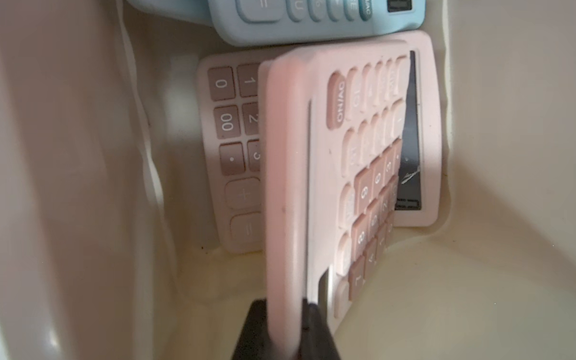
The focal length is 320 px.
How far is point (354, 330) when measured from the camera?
0.160 meters

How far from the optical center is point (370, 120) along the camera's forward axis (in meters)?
0.120

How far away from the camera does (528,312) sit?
15.5 centimetres

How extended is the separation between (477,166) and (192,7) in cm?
17.8

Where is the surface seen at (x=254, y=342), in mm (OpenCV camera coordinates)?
(-8, 36, 81)

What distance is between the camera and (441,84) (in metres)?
0.199

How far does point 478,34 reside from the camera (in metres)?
0.172

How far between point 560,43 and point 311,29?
11.1cm

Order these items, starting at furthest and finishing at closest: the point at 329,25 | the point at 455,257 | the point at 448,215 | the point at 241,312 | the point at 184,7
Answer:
the point at 448,215
the point at 455,257
the point at 241,312
the point at 329,25
the point at 184,7

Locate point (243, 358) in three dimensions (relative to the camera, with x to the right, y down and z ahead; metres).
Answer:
(-0.010, 0.037, 0.077)

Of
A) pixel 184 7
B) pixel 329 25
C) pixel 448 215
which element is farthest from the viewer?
pixel 448 215

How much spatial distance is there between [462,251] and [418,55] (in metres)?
0.113

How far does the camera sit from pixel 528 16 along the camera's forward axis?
146 mm

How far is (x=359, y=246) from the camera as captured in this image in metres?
0.128

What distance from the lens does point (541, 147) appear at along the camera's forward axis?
0.520 feet

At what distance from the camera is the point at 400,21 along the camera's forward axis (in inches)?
7.06

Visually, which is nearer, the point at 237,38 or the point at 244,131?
the point at 237,38

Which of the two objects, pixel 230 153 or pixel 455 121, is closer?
pixel 230 153

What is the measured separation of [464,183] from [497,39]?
0.083 meters

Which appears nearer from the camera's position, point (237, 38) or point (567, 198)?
point (237, 38)

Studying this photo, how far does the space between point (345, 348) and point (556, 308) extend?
98 mm

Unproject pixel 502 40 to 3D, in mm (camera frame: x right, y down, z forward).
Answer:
(112, -68, 161)
